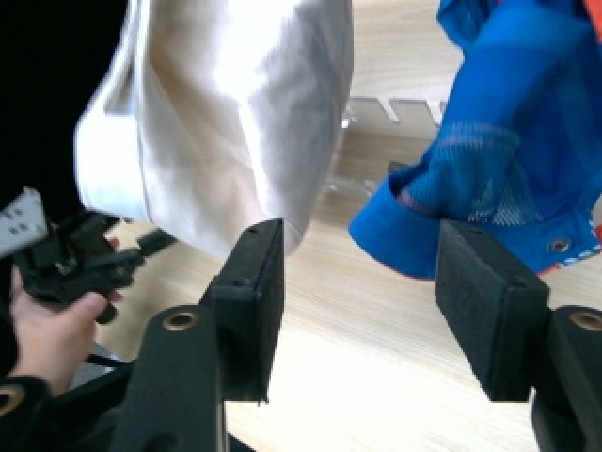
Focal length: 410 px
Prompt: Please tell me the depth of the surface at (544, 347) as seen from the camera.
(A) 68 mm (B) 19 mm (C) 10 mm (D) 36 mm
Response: (A)

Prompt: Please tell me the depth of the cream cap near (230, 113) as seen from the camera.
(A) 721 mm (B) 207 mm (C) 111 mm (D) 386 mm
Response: (B)

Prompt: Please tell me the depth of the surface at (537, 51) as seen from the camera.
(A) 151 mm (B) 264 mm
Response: (A)

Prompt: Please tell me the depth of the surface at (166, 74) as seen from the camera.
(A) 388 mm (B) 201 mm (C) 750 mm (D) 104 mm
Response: (B)

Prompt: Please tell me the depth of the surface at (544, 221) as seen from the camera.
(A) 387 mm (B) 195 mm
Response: (B)

